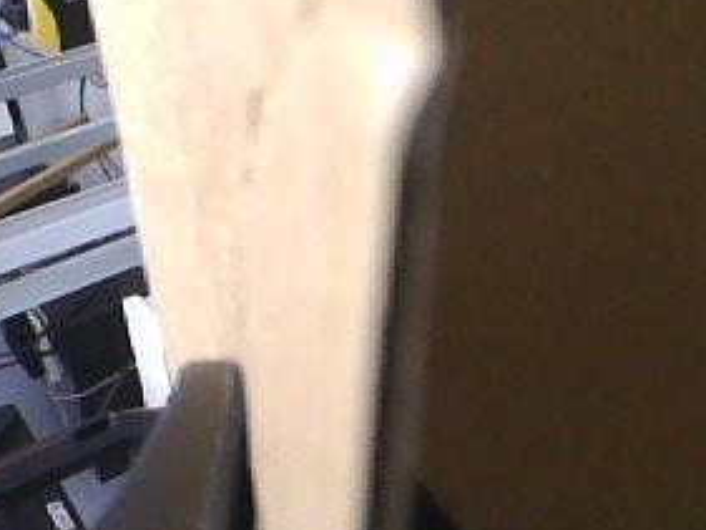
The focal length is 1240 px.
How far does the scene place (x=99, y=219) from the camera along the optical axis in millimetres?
1366

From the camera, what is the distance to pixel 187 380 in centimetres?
11.1

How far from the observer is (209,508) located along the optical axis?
90mm

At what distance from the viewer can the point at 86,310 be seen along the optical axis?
9.695 feet

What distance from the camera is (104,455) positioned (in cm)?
226.6

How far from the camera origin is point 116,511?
90mm
